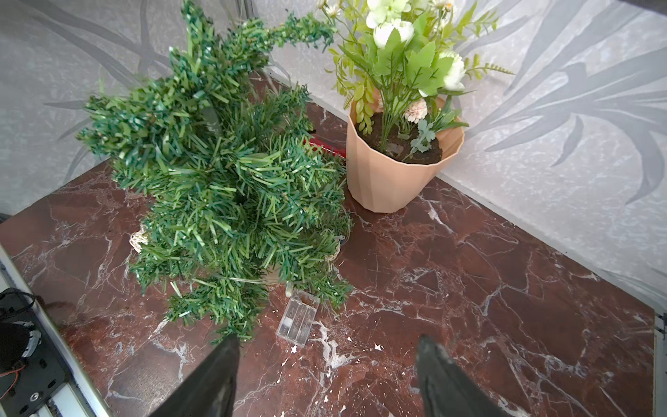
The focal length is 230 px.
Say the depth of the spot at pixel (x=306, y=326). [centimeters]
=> 39.5 cm
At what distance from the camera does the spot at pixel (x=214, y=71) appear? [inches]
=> 5.9 in
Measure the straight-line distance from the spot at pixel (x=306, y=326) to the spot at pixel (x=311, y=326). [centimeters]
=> 0.8 cm
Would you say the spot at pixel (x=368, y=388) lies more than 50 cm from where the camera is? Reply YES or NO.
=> NO
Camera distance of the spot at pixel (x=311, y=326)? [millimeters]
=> 398 mm
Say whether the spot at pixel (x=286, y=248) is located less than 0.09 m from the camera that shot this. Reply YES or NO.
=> NO
